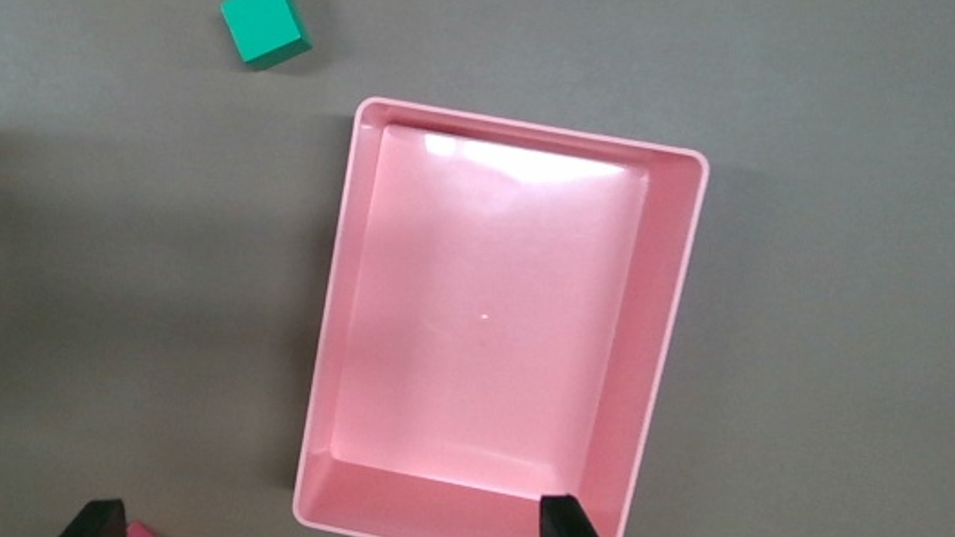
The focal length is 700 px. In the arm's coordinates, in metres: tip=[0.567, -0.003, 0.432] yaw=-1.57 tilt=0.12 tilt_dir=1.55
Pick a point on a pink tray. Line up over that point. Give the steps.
Pink tray: pixel (510, 257)
Going straight down, the gripper lands at: (422, 265)
Error right in the image: about 0.074 m
Error up in the image: about 0.007 m
Image right, in the arm's axes = (cos(yaw), sin(yaw)) = (cos(-1.57), sin(-1.57)) = (0.001, -1.000)
Image up, in the arm's axes = (-sin(yaw), cos(yaw)) = (1.000, 0.001)
Move = error right * image right + error up * image up = 0.074 * (0.001, -1.000) + 0.007 * (1.000, 0.001) = (0.007, -0.074) m
Target = tip + move = (0.567, -0.003) + (0.007, -0.074) = (0.574, -0.077) m
Length of the move = sqrt(0.007^2 + (-0.074)^2) = 0.074 m
Lined up already (within 0.02 m)? 0.074 >= 0.02, so no
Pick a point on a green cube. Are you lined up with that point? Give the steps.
Green cube: pixel (261, 15)
Going straight down, the gripper lands at: (422, 265)
Error right in the image: about -0.118 m
Error up in the image: about 0.197 m
Image right, in the arm's axes = (cos(yaw), sin(yaw)) = (cos(-1.57), sin(-1.57)) = (0.001, -1.000)
Image up, in the arm's axes = (-sin(yaw), cos(yaw)) = (1.000, 0.001)
Move = error right * image right + error up * image up = -0.118 * (0.001, -1.000) + 0.197 * (1.000, 0.001) = (0.197, 0.118) m
Target = tip + move = (0.567, -0.003) + (0.197, 0.118) = (0.764, 0.115) m
Length of the move = sqrt(0.197^2 + 0.118^2) = 0.230 m
Lined up (within 0.02 m)? 0.230 >= 0.02, so no
